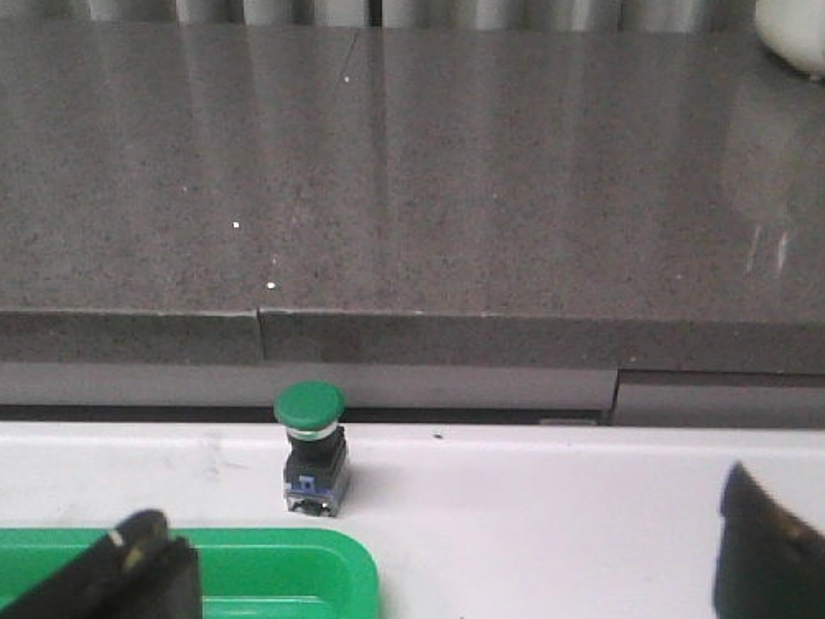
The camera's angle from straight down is 56 degrees.
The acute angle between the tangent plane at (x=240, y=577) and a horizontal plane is 73 degrees.
